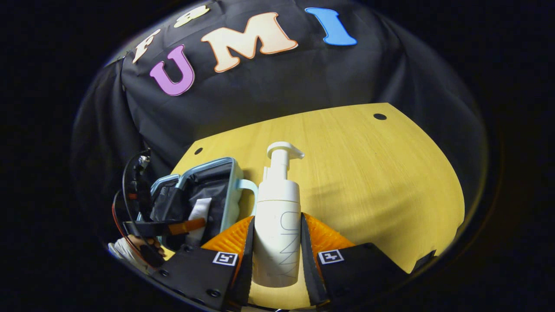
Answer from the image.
How far back from the lens is the suitcase at pixel (232,182)? (Unit: meters) Just the number.
Answer: 0.34
Please determine how far apart the suitcase at pixel (232,182) and the pump bottle at pixel (277,216) are. (Unit: meters) Just the number.
Answer: 0.25
which is deeper the tabletop at pixel (373,173) or the pump bottle at pixel (277,216)
Answer: tabletop
Find the distance between pixel (252,235) and the camera. (Unit: meters) Just the number.
Answer: 0.10
The tabletop at pixel (373,173) is how far from pixel (165,178)? (Unit: meters) Just the number.
Answer: 0.74
From the camera, how far is pixel (358,162)? (Unit: meters) Just the number.
Answer: 0.34
